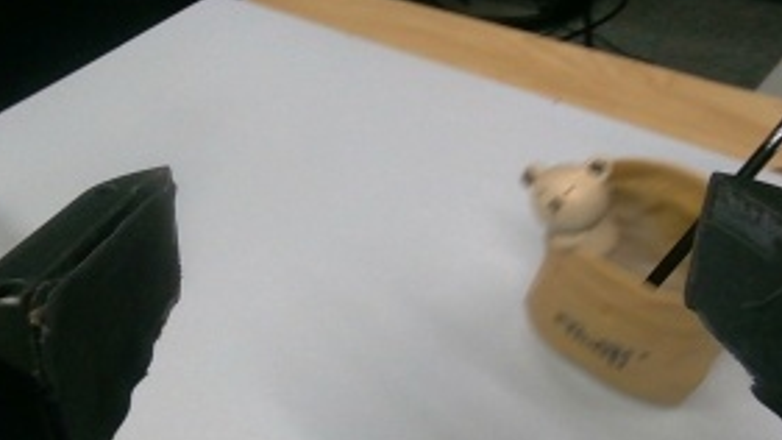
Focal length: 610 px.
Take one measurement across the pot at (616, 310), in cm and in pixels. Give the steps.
Physical size ≈ 9.7 cm
Opposite edges: (614, 159), (624, 392)
Apparent size = √((624 - 614)² + (392 - 159)²) = 233 px
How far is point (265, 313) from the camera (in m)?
0.323
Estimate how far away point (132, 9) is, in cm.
115.4
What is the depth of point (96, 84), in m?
0.539
